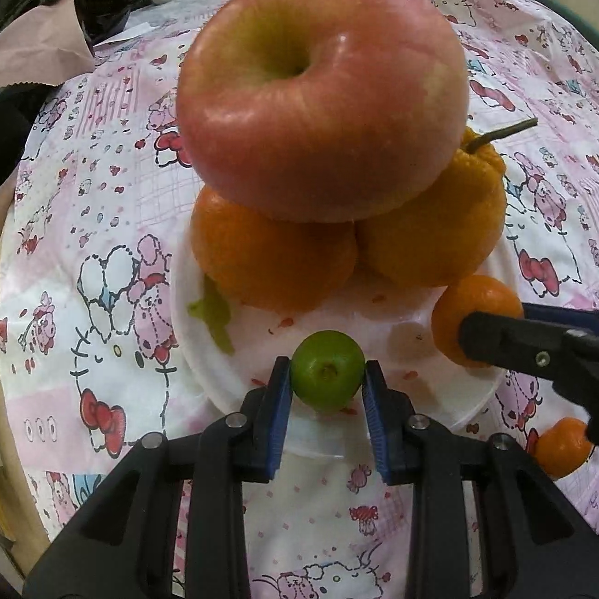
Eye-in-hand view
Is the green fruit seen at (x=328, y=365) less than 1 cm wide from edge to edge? no
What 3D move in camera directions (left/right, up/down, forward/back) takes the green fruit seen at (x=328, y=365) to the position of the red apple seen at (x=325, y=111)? left by 0.1 cm, then up by 6.1 cm, then back by 6.1 cm
